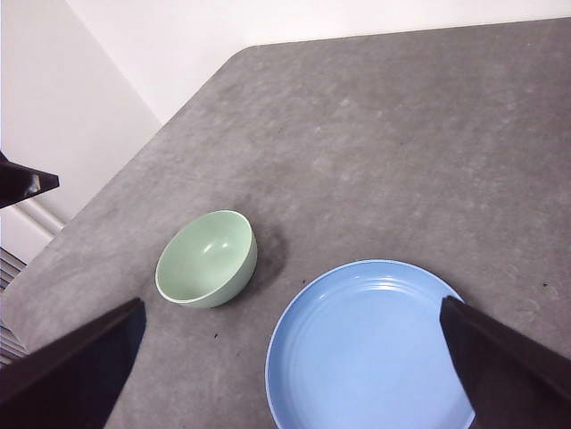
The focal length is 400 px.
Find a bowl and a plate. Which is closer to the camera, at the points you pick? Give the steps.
Bowl: pixel (207, 259), depth: about 56.9 cm
Plate: pixel (370, 349), depth: about 38.8 cm
Depths: 38.8 < 56.9
Answer: plate
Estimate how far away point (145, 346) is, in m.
0.51
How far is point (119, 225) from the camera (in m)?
0.71
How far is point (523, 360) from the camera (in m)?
0.08
